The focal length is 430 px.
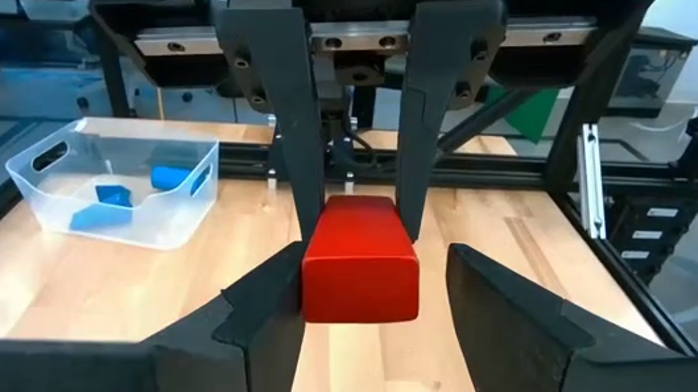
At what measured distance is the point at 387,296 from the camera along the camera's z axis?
0.096 metres

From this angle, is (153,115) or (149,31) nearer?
(149,31)

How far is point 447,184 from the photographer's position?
625 mm

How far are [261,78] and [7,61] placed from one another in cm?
403.4

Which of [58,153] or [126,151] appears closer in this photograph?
[58,153]

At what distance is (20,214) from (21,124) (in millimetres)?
2551

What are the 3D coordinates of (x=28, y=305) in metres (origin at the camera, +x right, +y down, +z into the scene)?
(-0.304, 0.104, 0.395)

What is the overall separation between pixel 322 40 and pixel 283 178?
44.7 centimetres

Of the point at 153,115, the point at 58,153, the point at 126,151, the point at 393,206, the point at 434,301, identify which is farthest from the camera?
the point at 153,115

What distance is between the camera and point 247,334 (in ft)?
0.202

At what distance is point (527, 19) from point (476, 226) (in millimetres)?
425

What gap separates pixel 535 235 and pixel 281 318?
53.8 cm

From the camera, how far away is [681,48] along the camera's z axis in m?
2.711

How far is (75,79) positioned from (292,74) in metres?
3.620

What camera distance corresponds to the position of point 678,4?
2.655m

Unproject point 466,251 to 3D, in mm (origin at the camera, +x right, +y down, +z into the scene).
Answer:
(27, 13, 98)

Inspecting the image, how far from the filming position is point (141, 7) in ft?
0.501

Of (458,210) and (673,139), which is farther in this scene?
(673,139)

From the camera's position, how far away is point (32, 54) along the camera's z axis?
309.7 centimetres

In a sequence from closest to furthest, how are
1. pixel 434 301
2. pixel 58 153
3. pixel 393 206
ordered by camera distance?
pixel 393 206
pixel 434 301
pixel 58 153

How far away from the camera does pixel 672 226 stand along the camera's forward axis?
2.224ft

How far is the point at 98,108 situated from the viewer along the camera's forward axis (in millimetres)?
2708

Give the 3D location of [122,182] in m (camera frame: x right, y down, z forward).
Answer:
(-0.306, -0.018, 0.565)
